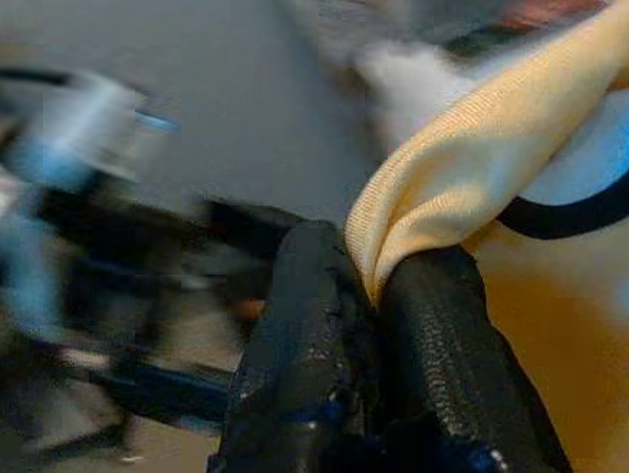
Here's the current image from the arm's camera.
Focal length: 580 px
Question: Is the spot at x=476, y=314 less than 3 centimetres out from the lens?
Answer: no

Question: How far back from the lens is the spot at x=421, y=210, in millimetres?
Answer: Roughly 82 millimetres.

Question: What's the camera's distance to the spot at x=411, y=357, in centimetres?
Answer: 6.7 centimetres from the camera.

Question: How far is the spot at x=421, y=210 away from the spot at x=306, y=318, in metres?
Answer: Best guess: 0.025 metres.

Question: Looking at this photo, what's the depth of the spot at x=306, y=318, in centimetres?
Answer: 6.8 centimetres from the camera.

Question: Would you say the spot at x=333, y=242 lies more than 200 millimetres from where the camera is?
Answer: no

